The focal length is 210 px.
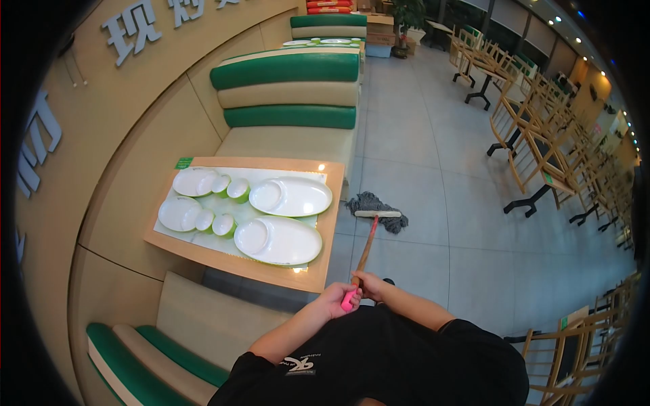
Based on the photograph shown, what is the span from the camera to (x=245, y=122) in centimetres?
139.9

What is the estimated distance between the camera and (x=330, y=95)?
1.153 m

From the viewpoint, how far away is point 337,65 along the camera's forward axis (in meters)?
0.986

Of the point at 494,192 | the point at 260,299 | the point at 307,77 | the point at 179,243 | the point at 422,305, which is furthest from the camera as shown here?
the point at 494,192

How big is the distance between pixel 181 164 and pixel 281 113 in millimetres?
776

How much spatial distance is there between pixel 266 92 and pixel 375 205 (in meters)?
1.150

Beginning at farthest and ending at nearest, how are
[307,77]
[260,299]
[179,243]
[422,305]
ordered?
[260,299] → [307,77] → [179,243] → [422,305]

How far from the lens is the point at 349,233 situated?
5.014ft

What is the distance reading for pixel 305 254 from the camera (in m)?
0.748

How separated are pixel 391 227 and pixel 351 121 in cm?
81.8

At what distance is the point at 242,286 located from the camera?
4.213 ft

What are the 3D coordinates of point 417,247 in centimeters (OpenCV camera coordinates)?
(63.3, 26.4, 145.3)

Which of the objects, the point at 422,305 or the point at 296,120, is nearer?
the point at 422,305

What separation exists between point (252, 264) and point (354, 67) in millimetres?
1166

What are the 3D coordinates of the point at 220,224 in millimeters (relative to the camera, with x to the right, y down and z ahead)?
(-467, 52, 770)

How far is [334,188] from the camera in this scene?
34.20 inches

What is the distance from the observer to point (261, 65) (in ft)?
3.364

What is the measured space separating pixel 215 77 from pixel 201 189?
0.897 m

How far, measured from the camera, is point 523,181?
3.582 ft

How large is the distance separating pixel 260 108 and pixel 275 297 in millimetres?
1356

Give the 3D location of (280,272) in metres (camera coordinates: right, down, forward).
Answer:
(-0.200, 0.232, 0.759)

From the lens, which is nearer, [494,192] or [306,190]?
[306,190]

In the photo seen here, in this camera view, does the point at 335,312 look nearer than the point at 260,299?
Yes
